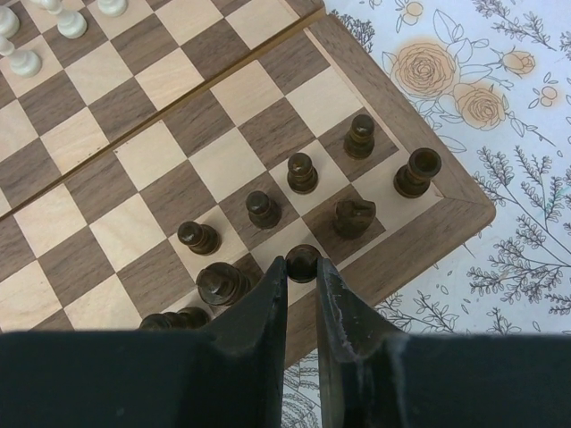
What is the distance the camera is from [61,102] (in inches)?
8.75

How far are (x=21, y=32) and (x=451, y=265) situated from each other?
11.13 inches

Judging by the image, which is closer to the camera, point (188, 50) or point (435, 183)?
point (435, 183)

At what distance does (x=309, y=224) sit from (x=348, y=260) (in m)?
0.03

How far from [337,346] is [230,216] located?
13.7 centimetres

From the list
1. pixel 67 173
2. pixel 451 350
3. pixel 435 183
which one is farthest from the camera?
pixel 67 173

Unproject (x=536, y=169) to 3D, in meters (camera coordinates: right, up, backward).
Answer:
(0.143, 0.026, -0.212)

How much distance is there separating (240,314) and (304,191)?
0.361 ft

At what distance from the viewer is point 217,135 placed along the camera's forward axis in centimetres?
20.7

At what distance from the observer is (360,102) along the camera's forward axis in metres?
0.20

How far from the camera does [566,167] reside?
21.0 cm

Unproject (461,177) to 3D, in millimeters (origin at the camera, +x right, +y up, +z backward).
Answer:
(89, 18, -190)

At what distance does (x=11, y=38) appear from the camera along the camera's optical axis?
0.24 meters

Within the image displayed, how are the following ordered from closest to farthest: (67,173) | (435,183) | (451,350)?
1. (451,350)
2. (435,183)
3. (67,173)

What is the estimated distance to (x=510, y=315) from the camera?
196 mm

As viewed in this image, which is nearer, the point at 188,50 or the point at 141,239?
the point at 141,239

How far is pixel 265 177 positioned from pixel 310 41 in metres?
0.08

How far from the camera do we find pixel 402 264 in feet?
0.60

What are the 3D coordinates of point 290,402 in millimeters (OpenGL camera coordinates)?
(3, -97, -197)

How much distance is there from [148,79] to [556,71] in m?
0.24

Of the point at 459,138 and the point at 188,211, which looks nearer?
the point at 188,211

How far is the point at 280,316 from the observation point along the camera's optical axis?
9.8 cm

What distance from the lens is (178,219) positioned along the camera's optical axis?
0.655ft
